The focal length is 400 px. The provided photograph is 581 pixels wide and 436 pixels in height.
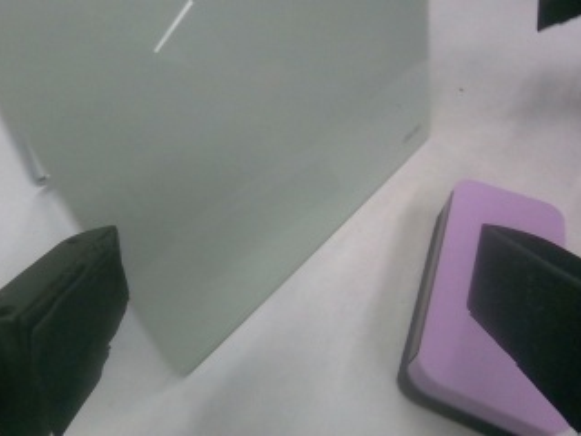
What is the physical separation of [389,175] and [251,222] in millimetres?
116

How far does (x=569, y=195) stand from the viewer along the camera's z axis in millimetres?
247

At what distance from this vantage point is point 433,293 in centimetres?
16.2

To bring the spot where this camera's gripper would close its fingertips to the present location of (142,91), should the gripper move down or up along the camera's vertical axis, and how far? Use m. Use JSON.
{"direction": "up", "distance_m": 0.044}

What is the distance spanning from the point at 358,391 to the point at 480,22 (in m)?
0.39

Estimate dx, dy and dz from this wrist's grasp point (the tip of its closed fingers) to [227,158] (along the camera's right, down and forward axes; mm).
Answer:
(-23, -29, 27)

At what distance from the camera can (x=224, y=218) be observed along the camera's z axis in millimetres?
147

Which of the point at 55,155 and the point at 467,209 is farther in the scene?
the point at 467,209

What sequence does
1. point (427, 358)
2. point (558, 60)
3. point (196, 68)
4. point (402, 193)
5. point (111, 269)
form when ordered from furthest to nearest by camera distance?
point (558, 60) → point (402, 193) → point (427, 358) → point (196, 68) → point (111, 269)

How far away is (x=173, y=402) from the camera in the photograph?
0.494 feet

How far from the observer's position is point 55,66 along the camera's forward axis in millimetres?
90

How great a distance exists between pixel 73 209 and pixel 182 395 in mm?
90

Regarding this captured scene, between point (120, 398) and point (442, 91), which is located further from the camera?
point (442, 91)

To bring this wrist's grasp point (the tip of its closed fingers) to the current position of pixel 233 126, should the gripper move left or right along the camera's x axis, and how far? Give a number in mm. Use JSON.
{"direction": "left", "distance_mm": 21}

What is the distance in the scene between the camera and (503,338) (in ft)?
0.28

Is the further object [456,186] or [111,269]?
[456,186]

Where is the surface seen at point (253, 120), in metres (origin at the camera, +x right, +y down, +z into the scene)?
(-0.014, -0.036, 0.146)

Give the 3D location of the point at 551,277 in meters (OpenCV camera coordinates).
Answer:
(0.047, 0.011, 0.075)

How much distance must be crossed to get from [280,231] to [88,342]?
0.11 meters

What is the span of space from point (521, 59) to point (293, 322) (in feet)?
1.06

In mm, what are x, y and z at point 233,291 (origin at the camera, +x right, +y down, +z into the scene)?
(-24, 31, 163)

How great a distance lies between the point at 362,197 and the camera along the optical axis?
0.738 feet

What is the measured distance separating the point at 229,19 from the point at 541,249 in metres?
0.11

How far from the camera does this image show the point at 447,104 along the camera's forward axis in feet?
0.99

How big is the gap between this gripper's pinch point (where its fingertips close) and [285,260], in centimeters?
7.3

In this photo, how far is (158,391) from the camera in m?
0.15

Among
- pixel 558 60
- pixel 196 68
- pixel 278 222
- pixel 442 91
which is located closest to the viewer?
pixel 196 68
